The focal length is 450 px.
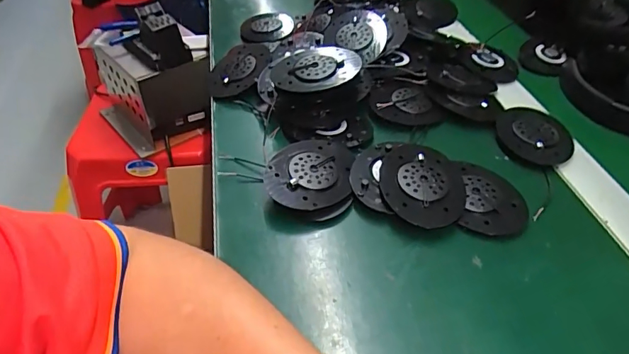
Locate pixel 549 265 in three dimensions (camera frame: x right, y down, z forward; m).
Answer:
(0.169, 0.063, 0.325)

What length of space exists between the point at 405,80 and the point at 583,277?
252 mm

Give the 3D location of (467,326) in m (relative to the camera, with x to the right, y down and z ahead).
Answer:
(0.099, 0.097, 0.293)

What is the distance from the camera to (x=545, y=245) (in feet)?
1.106

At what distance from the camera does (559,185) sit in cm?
38.0

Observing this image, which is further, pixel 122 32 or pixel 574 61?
pixel 122 32

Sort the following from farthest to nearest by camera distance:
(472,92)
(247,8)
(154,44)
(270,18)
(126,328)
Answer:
(154,44) → (247,8) → (270,18) → (472,92) → (126,328)

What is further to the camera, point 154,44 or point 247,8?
point 154,44

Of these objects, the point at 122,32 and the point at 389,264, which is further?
the point at 122,32

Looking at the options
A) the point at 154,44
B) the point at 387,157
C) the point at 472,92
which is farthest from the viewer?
the point at 154,44

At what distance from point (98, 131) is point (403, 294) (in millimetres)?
752

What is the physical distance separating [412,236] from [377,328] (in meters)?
0.078

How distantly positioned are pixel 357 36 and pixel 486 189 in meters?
0.223

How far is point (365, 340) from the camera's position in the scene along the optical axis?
28.7 centimetres

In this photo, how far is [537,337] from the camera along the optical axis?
0.942 feet

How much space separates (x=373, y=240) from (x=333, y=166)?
7.5 centimetres

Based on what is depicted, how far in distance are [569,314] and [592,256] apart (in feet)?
0.189

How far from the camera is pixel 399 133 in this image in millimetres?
430

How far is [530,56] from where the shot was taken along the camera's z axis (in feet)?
1.812

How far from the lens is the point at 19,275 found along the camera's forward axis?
201mm

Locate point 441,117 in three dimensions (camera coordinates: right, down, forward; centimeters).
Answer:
(12.6, -5.9, 44.9)

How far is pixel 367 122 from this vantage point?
44.0 cm

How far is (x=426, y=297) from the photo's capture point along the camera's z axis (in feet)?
1.012
